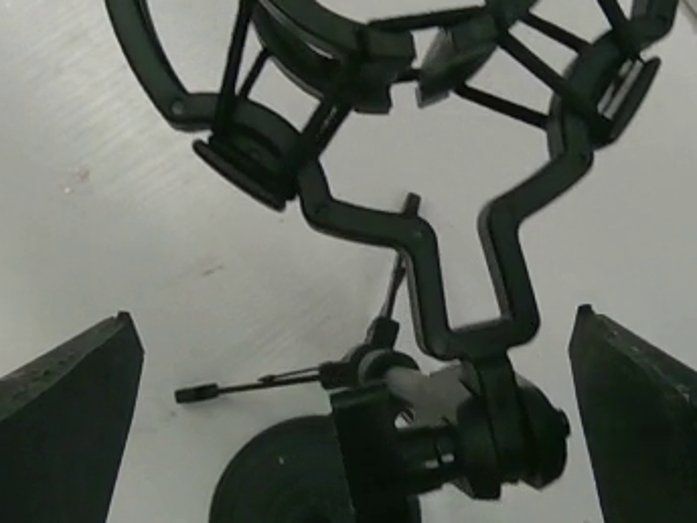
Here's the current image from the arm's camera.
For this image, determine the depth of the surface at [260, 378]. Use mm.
approximately 429 mm
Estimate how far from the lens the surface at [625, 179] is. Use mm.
approximately 453 mm
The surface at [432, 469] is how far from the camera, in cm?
approximately 12.5 cm
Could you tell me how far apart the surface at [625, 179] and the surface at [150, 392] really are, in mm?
approximately 290 mm
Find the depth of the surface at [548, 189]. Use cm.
approximately 12.5 cm
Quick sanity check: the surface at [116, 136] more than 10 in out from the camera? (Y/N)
Y
